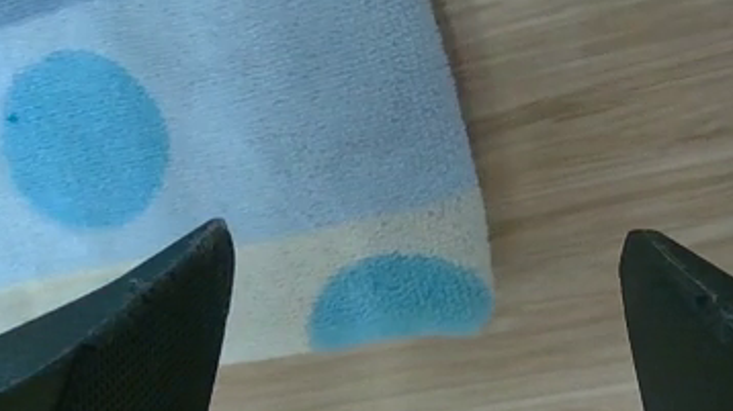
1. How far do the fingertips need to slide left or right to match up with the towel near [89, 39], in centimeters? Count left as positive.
7.9
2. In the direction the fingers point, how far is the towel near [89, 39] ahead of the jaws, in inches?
2.2
